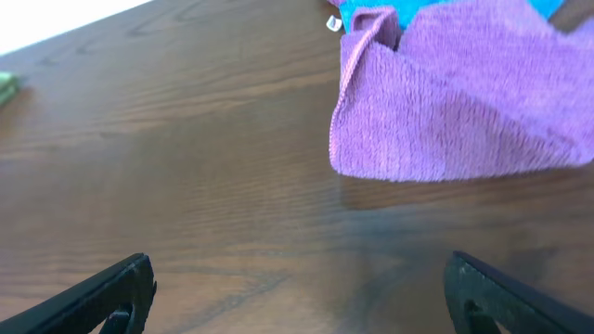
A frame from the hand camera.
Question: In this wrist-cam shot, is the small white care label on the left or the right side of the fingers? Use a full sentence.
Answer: Relative to my fingers, the small white care label is on my right.

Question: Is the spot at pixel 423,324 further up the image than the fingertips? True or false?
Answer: False.

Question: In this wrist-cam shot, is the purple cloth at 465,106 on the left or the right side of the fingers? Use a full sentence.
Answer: Relative to my fingers, the purple cloth at 465,106 is on my right.

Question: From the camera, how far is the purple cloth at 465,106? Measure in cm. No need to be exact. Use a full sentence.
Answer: In camera coordinates, the purple cloth at 465,106 has a depth of 18cm.

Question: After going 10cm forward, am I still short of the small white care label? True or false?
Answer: true

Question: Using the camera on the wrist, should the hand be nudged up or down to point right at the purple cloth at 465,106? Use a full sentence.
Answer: In the camera picture, the jaws need to travel toward the purple cloth at 465,106 by going up.

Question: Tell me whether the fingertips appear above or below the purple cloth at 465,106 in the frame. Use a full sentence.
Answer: The fingertips appear below the purple cloth at 465,106 in the frame.

